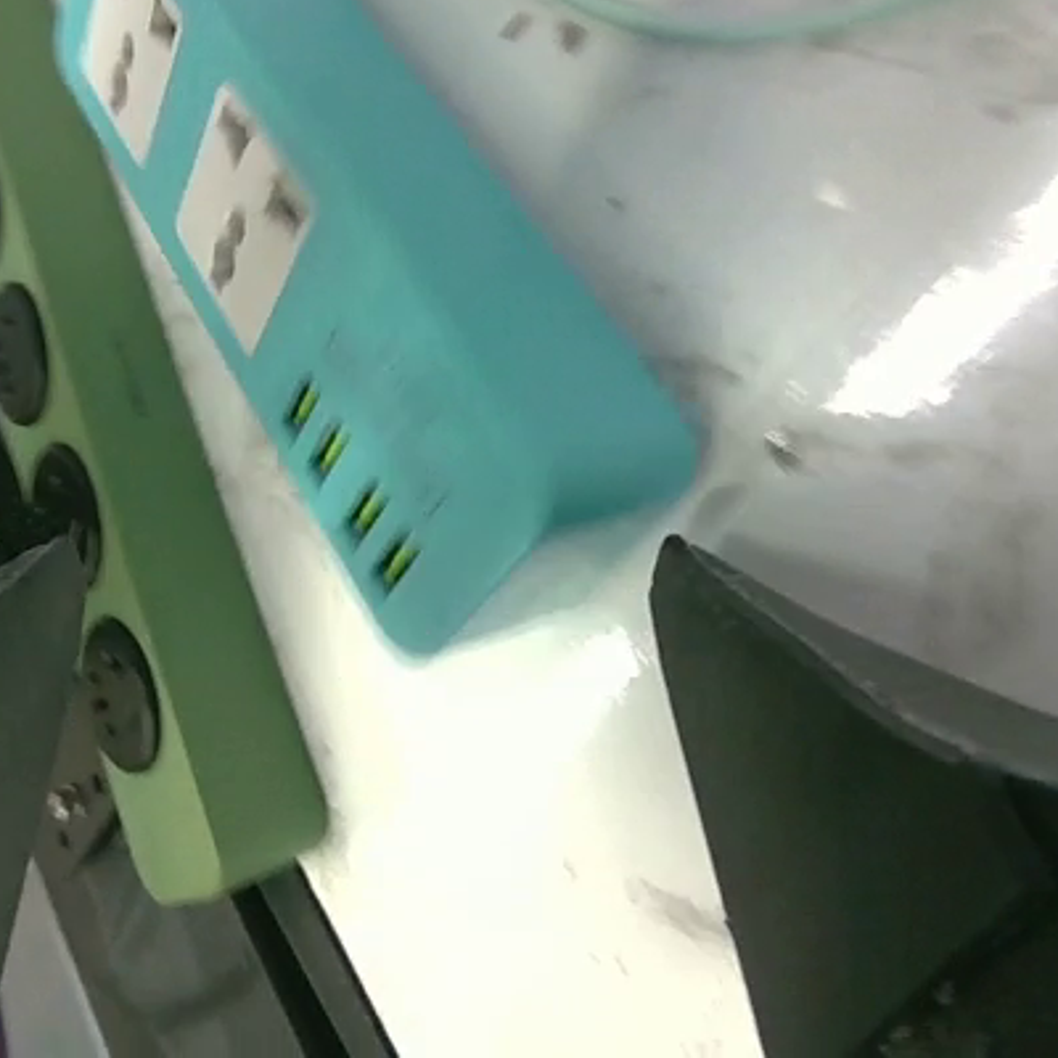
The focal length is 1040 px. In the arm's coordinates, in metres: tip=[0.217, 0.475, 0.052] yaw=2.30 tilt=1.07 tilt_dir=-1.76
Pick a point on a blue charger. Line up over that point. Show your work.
Blue charger: pixel (469, 424)
Spot straight below the gripper: (401, 561)
Gap right in the image: about 0.015 m
Gap up in the image: about 0.021 m
Image right, in the arm's axes = (cos(yaw), sin(yaw)) = (cos(2.30), sin(2.30)) = (-0.666, 0.746)
Image up, in the arm's axes = (-sin(yaw), cos(yaw)) = (-0.746, -0.666)
Move = gap right * image right + gap up * image up = 0.015 * (-0.666, 0.746) + 0.021 * (-0.746, -0.666) = (-0.026, -0.003) m
Target = tip + move = (0.217, 0.475) + (-0.026, -0.003) = (0.191, 0.472) m
Distance to move = sqrt((-0.026)^2 + (-0.003)^2) = 0.026 m
Lined up to begin with (within 0.02 m)? 0.026 >= 0.02, so no
